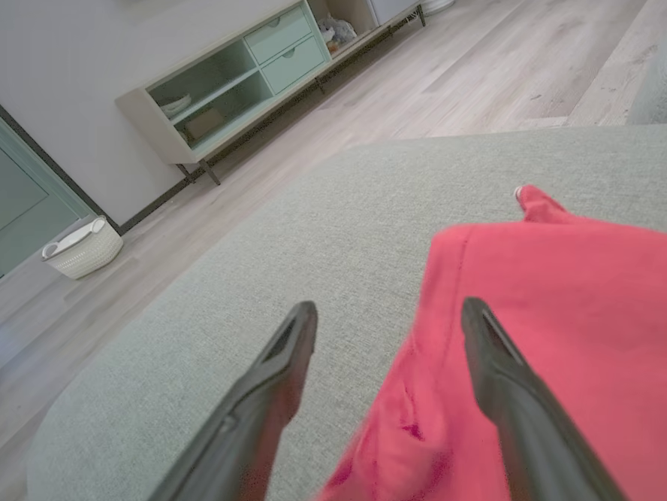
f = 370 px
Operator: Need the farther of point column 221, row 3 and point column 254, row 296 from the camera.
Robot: Point column 221, row 3 is further.
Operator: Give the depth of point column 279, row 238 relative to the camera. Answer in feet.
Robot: About 1.2 feet from the camera.
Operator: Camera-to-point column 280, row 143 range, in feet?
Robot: Looks like 6.6 feet.
